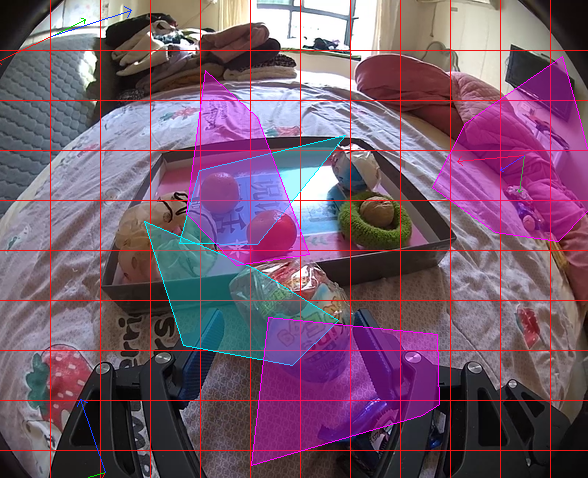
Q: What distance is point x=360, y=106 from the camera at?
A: 55.0 centimetres or so.
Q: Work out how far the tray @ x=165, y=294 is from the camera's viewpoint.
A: The camera is 13.4 centimetres from the tray @ x=165, y=294.
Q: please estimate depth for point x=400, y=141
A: Depth: 40.6 centimetres.
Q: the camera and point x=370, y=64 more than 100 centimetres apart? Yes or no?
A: no
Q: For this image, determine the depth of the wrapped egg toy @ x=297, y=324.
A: Looks like 9.7 centimetres.
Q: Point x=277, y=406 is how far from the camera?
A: Looks like 11.1 centimetres.
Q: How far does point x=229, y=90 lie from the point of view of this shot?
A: Point x=229, y=90 sits about 59.9 centimetres away.
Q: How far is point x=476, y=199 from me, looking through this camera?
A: Looks like 26.8 centimetres.
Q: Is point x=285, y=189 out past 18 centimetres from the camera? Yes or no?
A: yes
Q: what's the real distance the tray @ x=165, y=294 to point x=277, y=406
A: It's about 10.1 centimetres.
